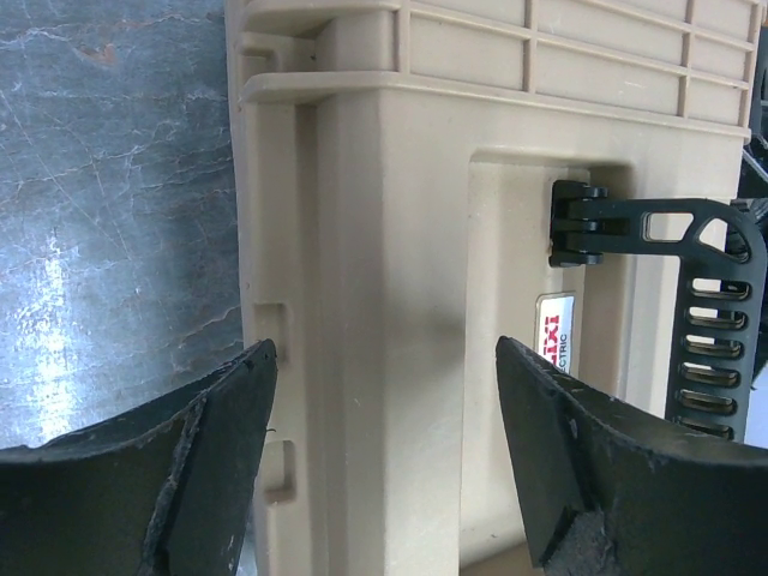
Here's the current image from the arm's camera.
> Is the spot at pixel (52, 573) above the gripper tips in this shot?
No.
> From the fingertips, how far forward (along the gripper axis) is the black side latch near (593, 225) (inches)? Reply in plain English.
Only counting the approach direction, the black side latch near (593, 225) is forward of the fingertip plane by 2.1 in.
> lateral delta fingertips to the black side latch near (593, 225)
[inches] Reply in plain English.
For the fingers to line up with the black side latch near (593, 225), the hand should shift 3.2 in to the right.
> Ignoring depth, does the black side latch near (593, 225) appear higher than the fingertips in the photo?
Yes.
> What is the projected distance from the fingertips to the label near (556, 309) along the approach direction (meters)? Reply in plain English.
The remaining forward travel before the fingers are even with the label near (556, 309) is 0.041 m.
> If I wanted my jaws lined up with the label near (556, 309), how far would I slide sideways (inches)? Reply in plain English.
The left/right displacement of the label near (556, 309) relative to the tool tip is 2.8 in to the right.
